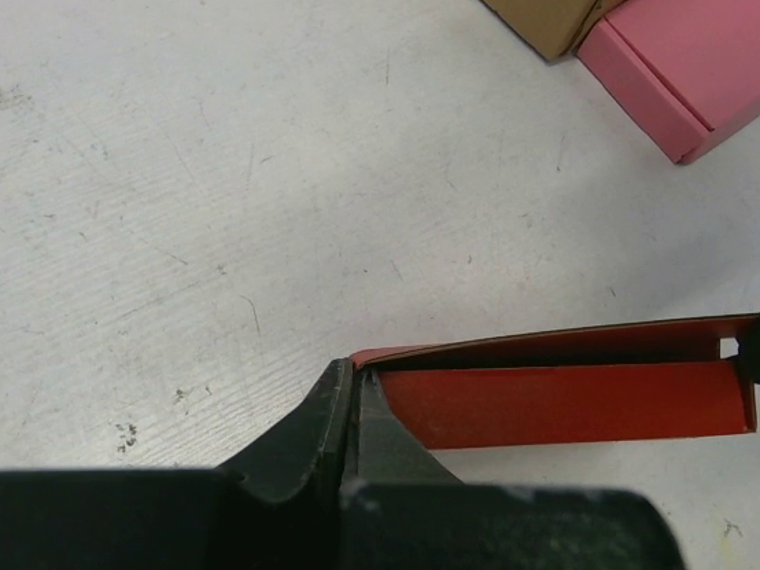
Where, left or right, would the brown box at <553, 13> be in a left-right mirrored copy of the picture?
Left.
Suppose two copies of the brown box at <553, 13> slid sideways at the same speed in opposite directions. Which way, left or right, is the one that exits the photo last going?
Left.
